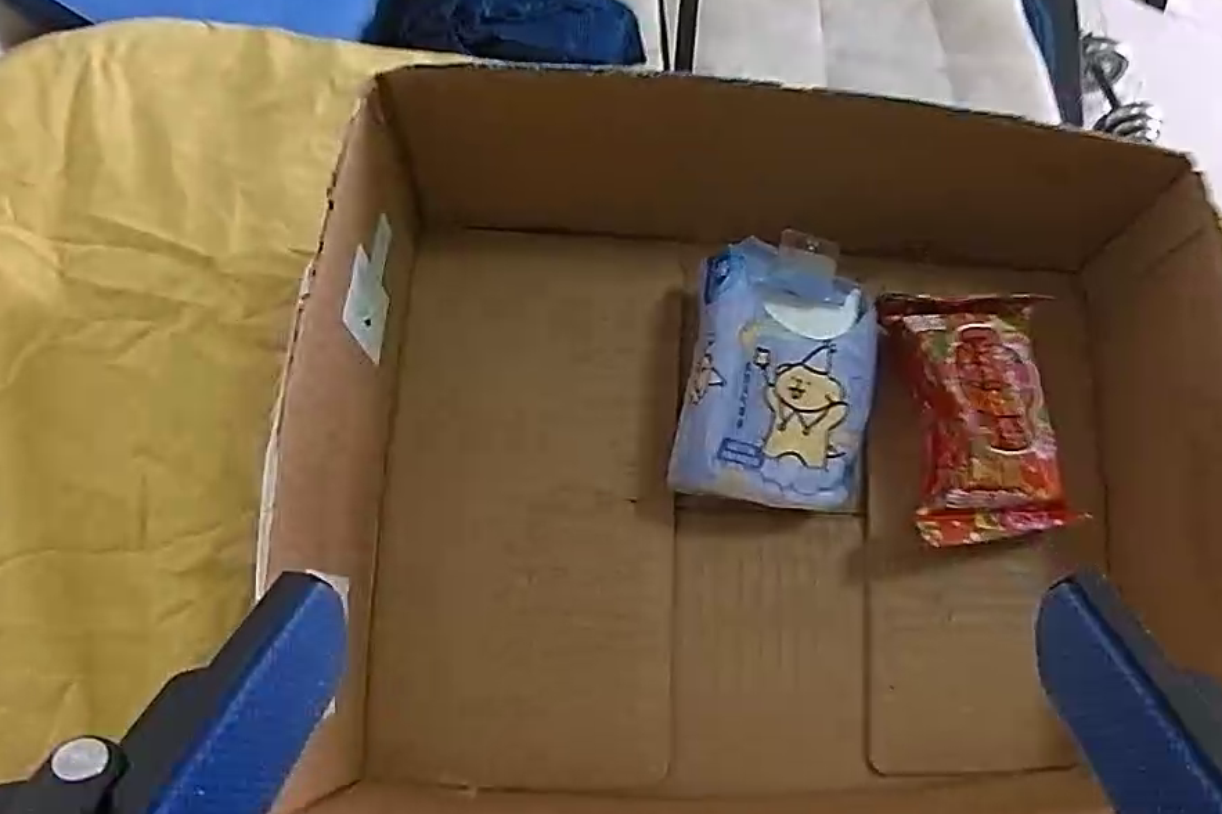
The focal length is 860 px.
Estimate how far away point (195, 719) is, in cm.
7.6
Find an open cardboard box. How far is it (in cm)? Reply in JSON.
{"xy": [1195, 360], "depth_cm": 29.7}
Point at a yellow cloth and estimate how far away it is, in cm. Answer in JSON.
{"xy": [18, 388], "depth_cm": 29.9}
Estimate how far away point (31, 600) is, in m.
0.268
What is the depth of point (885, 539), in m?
0.328
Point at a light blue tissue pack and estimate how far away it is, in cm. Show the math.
Location: (775, 392)
Edge pixels: (760, 505), (800, 245)
Size in pixels = √((800 − 760)² + (505 − 245)²) = 263 px
Actual size ≈ 10.2 cm
Distance = focal length × actual size ÷ size in pixels = 860 × 10.2 ÷ 263 = 33.4 cm
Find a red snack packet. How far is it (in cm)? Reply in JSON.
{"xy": [987, 415], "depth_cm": 31.9}
